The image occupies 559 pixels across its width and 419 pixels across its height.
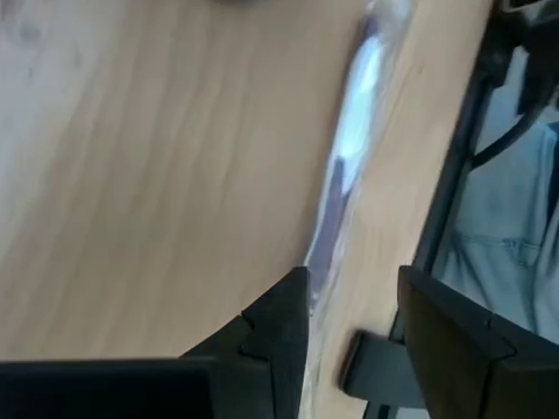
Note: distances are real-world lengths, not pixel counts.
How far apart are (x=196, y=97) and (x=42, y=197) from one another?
5.0cm

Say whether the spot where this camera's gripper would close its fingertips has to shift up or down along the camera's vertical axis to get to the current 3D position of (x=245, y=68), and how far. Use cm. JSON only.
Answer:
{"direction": "up", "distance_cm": 6.7}

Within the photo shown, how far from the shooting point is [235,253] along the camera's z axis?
0.128 metres

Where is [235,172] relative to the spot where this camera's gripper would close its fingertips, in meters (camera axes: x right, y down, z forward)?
(-0.035, -0.032, 0.019)

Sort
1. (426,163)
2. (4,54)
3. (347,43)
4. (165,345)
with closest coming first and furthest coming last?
(4,54)
(165,345)
(347,43)
(426,163)

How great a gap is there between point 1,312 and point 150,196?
0.046 metres

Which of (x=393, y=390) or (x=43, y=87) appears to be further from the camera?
(x=393, y=390)

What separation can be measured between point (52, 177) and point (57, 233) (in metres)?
0.015

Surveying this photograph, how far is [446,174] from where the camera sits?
17.5cm

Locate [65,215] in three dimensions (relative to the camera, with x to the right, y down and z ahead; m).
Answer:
(-0.057, 0.002, 0.106)

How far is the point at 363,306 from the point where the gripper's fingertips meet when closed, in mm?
53

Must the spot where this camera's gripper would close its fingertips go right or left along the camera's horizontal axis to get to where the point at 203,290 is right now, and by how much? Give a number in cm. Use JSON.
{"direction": "left", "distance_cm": 4.5}

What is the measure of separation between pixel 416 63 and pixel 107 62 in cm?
12.1

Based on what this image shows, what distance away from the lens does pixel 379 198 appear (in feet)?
0.511

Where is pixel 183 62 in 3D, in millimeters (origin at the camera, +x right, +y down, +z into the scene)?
(-29, -45, 118)

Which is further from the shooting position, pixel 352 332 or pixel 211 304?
pixel 352 332

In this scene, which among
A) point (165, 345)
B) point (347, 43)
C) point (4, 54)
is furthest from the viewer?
point (347, 43)

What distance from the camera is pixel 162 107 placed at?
0.116m

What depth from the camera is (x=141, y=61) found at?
0.370 ft

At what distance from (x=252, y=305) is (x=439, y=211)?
0.126 meters

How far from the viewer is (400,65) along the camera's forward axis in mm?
156

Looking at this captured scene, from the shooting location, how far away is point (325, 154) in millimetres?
141

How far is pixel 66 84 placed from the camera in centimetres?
10.5

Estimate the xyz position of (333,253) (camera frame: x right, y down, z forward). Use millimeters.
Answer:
(21, 17, 146)

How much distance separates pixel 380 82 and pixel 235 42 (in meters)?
0.061

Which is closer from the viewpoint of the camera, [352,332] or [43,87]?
[43,87]

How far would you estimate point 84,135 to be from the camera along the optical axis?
108mm
